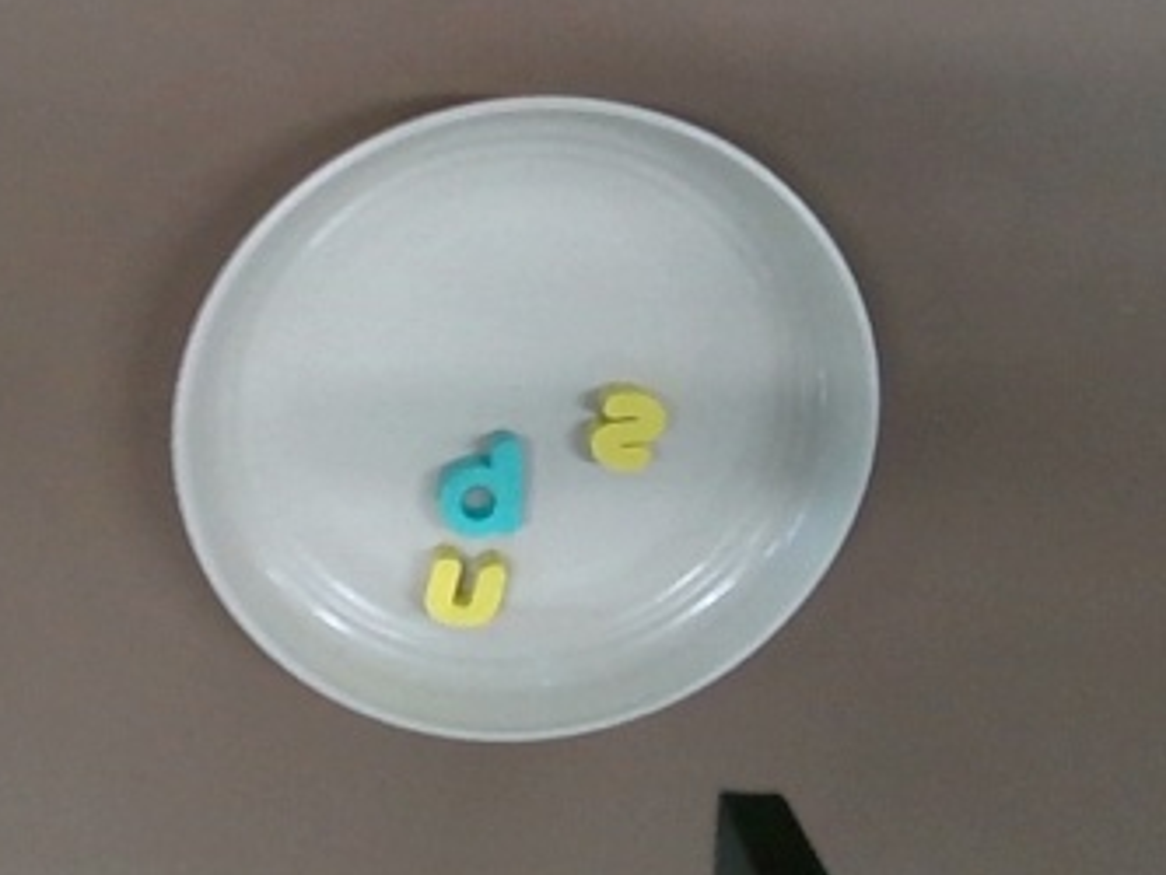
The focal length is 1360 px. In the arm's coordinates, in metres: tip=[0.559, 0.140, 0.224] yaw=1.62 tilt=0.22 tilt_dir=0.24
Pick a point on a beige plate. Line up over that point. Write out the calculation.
Beige plate: pixel (302, 232)
Spot straight below the gripper: (335, 280)
Gap right in the picture ≈ -0.008 m
Gap up in the picture ≈ 0.015 m
Picture right, in the arm's axes = (cos(yaw), sin(yaw)) = (cos(1.62), sin(1.62)) = (-0.049, 0.999)
Picture up, in the arm's axes = (-sin(yaw), cos(yaw)) = (-0.999, -0.049)
Move = gap right * picture right + gap up * picture up = -0.008 * (-0.049, 0.999) + 0.015 * (-0.999, -0.049) = (-0.015, -0.009) m
Target = tip + move = (0.559, 0.140) + (-0.015, -0.009) = (0.544, 0.131) m
Distance to move = sqrt((-0.015)^2 + (-0.009)^2) = 0.017 m
Lined up already (within 0.02 m)? 0.017 < 0.02, so yes
